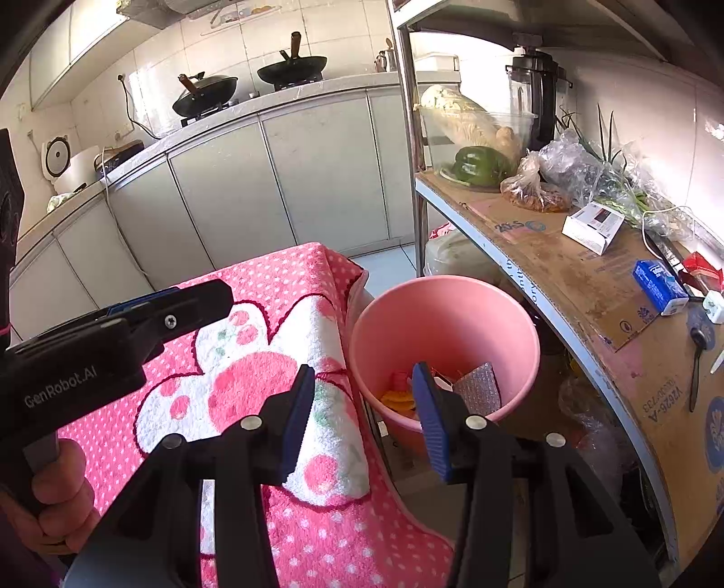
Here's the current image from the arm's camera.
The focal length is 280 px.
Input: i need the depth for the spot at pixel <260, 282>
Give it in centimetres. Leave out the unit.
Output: 38.3
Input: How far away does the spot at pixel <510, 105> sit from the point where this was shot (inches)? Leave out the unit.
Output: 17.8
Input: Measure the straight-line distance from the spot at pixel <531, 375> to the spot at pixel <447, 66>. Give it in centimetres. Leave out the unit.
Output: 110.4
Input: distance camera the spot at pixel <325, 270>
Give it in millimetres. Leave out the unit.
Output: 385
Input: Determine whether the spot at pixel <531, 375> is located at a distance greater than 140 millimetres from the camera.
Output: Yes
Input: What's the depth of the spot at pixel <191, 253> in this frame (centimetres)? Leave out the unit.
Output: 104.0
